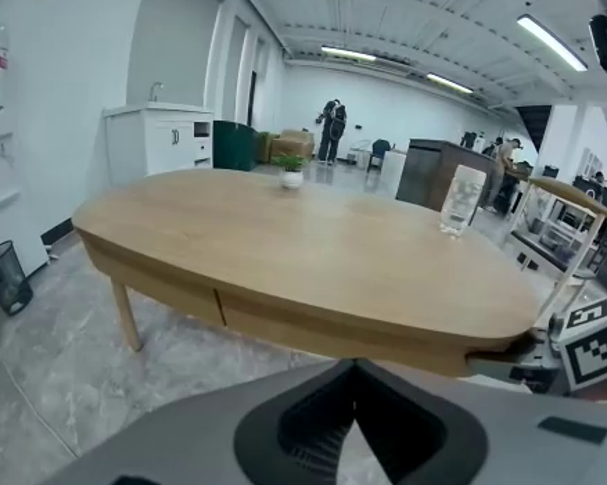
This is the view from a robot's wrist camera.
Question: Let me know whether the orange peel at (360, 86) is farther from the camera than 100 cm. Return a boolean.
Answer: can't see any orange peel

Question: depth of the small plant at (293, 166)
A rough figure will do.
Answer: around 51 cm

